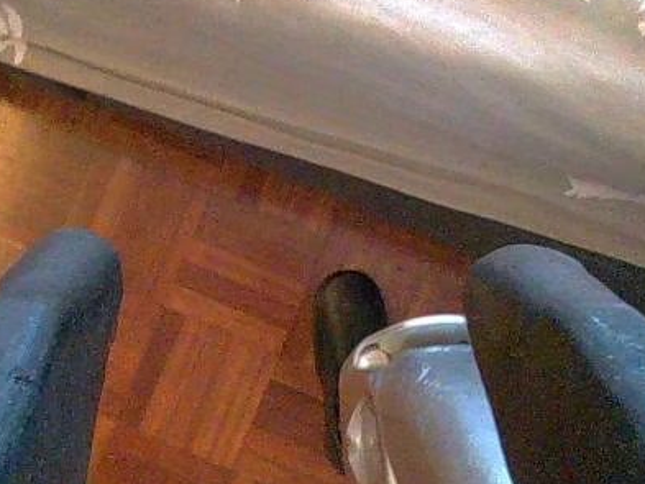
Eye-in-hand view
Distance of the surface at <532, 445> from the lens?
8.7 centimetres
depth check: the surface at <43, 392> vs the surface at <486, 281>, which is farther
the surface at <486, 281>
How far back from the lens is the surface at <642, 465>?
6.6 centimetres
